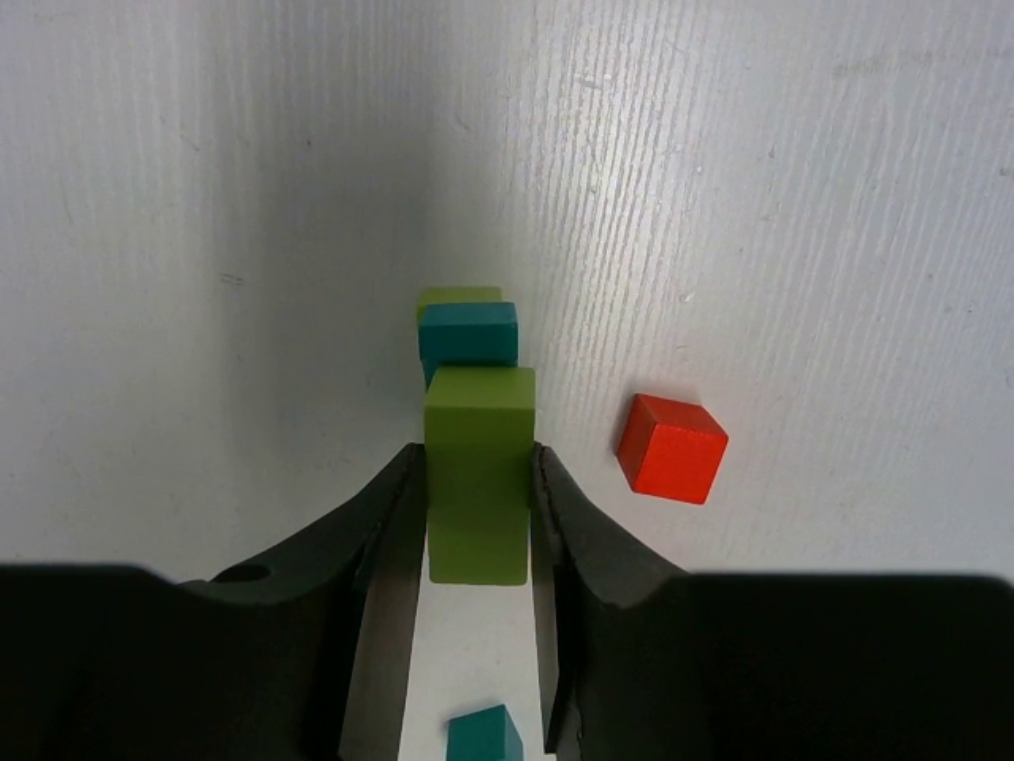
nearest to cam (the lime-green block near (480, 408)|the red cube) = The lime-green block.
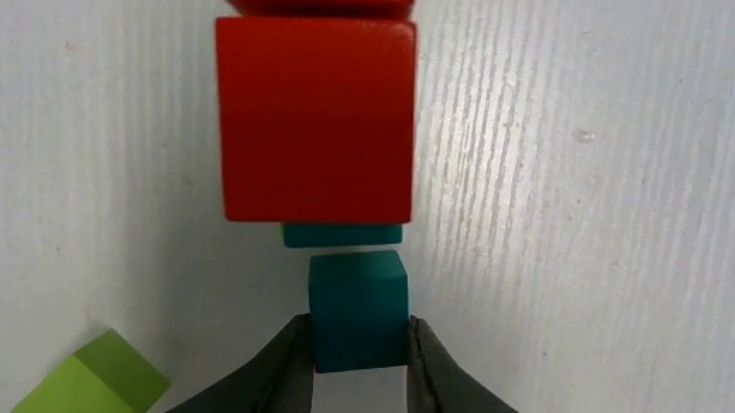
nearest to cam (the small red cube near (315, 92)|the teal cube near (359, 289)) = The small red cube.
